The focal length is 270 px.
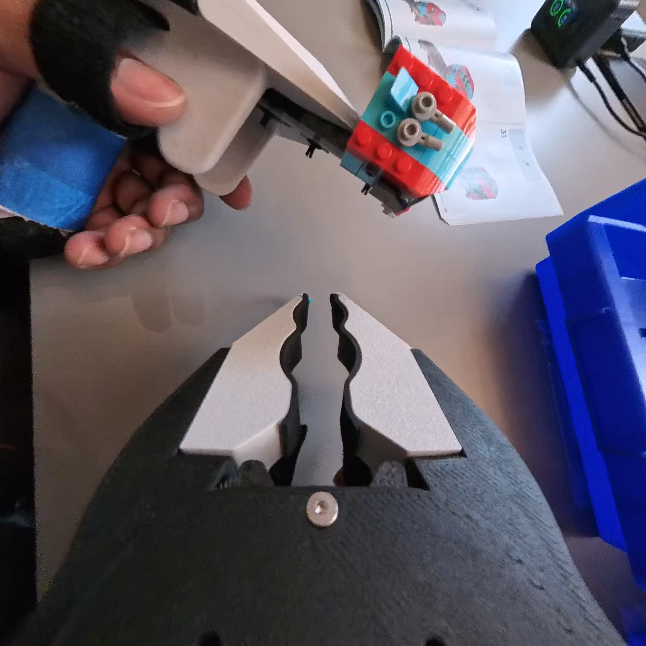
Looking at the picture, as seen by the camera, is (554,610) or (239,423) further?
(239,423)

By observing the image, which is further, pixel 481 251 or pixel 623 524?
pixel 481 251

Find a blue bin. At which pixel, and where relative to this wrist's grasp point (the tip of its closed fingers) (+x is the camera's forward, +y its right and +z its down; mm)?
(601, 332), offset (4, 163, 20)

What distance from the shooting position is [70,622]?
1.50 inches

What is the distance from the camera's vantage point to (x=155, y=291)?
0.510 feet

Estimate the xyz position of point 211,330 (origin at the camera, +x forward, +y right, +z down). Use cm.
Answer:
(15.6, -6.4, 0.4)

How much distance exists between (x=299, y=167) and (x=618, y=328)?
0.22 metres

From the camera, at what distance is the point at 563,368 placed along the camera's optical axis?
18.7 cm

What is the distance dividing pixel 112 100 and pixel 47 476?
0.16m

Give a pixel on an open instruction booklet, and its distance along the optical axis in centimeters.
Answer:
(500, 150), 25.1 centimeters

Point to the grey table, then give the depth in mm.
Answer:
(314,244), 186 mm

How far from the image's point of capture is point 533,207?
0.794 feet

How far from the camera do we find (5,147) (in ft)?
0.35

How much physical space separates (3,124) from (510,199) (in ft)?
1.05

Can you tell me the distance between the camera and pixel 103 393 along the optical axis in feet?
0.45

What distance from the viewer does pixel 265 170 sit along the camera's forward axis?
0.19 metres

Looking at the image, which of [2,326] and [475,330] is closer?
[2,326]

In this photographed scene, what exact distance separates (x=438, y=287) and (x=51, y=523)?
245mm

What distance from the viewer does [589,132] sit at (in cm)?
29.4

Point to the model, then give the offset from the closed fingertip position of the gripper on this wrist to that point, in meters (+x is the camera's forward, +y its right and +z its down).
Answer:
(412, 129), offset (-0.063, 0.031, -0.049)

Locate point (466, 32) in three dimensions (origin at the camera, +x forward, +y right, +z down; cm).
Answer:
(27.0, 14.3, -29.0)
